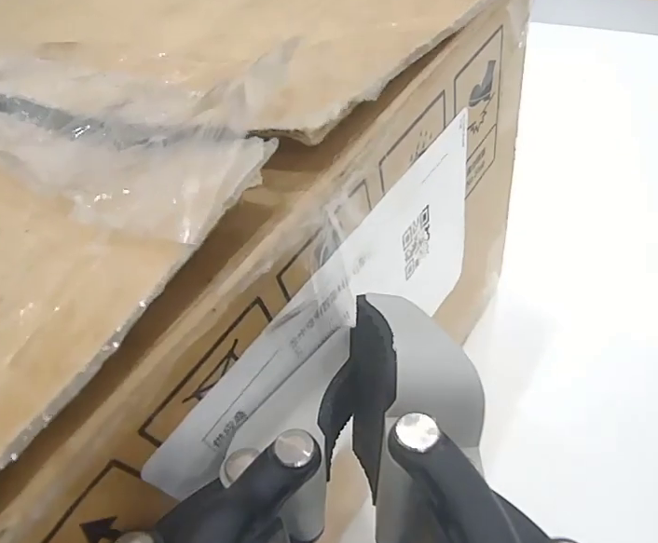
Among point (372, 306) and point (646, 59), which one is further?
point (646, 59)

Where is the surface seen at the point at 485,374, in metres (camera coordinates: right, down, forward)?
(0.081, 0.055, 0.228)

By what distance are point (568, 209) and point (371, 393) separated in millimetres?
246

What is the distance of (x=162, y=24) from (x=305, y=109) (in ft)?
0.270

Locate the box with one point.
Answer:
(14, 229)

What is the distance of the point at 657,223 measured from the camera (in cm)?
26.4

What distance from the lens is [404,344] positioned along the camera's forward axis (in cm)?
9.9

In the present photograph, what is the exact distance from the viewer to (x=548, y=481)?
0.186 metres

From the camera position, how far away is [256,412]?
104 mm

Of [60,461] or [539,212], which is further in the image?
[539,212]

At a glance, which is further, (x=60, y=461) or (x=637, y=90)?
(x=637, y=90)

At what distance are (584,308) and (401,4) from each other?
18.8 cm

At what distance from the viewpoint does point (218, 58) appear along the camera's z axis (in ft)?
0.447

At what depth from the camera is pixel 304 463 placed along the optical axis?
0.257 feet

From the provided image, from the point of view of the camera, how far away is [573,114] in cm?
34.8

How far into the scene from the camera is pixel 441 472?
0.238 feet

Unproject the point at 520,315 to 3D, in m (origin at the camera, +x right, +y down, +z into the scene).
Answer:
(0.106, 0.024, 0.246)

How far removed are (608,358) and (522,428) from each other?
6.1 centimetres
